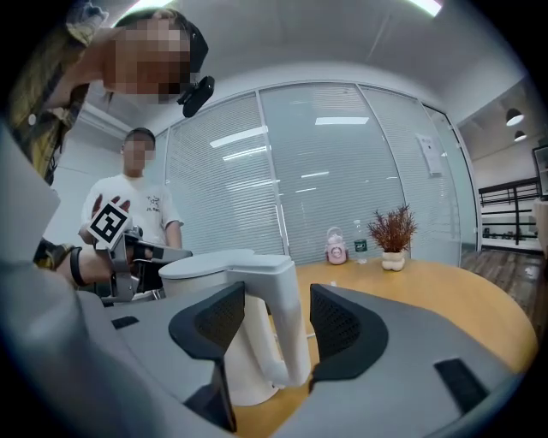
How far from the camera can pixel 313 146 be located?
901 mm

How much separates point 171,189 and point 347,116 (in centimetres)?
172.3

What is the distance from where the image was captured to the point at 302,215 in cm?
90.0

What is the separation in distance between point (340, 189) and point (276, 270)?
0.942 m

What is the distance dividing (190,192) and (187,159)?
32.9 centimetres

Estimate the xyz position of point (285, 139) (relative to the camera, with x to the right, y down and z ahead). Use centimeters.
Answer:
(7.6, -62.8, 92.2)

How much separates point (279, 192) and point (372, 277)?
0.743m

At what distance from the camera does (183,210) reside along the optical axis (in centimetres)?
98.8

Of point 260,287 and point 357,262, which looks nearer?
point 260,287

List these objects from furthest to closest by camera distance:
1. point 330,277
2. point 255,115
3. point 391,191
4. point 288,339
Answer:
point 255,115 > point 391,191 > point 330,277 > point 288,339

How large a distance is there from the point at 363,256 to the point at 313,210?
1.449ft

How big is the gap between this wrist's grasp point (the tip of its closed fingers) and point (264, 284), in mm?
5

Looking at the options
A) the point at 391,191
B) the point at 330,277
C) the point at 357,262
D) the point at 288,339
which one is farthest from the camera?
the point at 391,191

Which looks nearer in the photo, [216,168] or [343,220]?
[343,220]

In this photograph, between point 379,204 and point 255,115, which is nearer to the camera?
point 379,204

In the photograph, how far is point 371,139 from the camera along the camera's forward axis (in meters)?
0.858

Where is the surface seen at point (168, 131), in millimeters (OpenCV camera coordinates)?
(-1198, -977, 1027)

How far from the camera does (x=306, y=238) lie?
89.3cm

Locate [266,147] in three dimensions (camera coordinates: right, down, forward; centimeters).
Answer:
(-7.1, -55.7, 93.3)

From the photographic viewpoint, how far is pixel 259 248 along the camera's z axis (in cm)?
92.7

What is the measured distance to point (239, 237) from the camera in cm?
94.1

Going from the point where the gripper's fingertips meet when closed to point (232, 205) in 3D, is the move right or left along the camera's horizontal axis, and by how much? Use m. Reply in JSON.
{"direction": "left", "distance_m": 0.321}

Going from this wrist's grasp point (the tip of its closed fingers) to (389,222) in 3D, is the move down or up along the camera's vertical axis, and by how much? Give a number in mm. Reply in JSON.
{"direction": "up", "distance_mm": 38}

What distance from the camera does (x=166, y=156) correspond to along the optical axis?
1.014 meters

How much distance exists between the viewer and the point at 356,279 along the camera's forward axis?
1.475ft

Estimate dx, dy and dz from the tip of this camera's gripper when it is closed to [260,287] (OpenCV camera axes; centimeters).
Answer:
(-0.7, 0.9, 0.4)

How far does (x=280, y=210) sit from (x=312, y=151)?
0.509 metres
